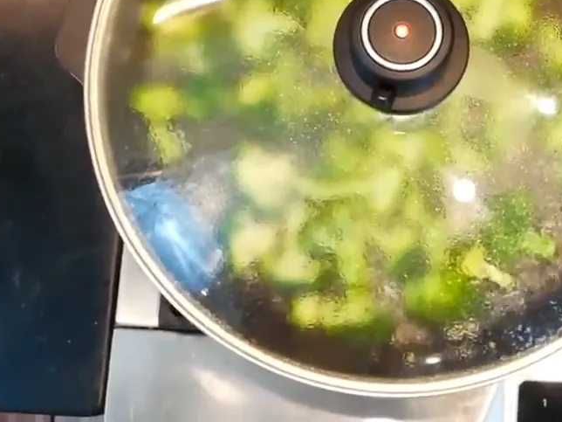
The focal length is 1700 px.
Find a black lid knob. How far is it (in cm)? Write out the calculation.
Location: (400, 47)
Endpoints: (334, 44), (469, 50)
Span in pixels = sqrt((469 - 334)^2 + (50 - 44)^2) = 135 px
Physical span: about 6.2 cm
Depth = focal length * physical span / span in pixels = 1700 * 6.2 / 135 = 78.1 cm
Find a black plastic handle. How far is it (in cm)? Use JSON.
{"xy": [77, 28], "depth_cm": 86.7}
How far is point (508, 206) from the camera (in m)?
0.836
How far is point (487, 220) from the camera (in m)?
0.834
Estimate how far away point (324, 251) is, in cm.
83.1
